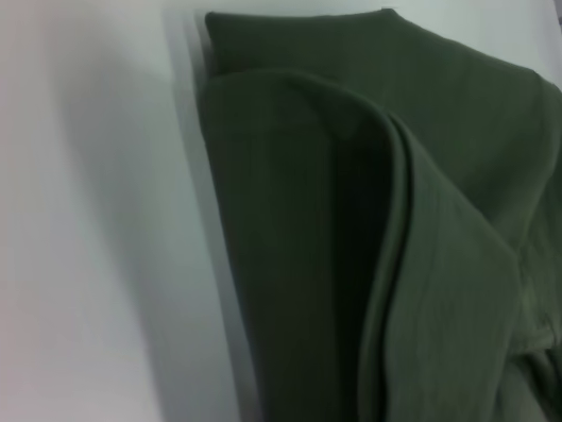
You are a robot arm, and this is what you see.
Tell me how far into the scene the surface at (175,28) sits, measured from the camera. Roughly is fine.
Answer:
Roughly 21 centimetres from the viewpoint.
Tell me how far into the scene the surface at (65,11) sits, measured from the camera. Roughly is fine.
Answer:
Roughly 17 centimetres from the viewpoint.
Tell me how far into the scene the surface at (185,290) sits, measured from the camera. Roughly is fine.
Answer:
Roughly 19 centimetres from the viewpoint.
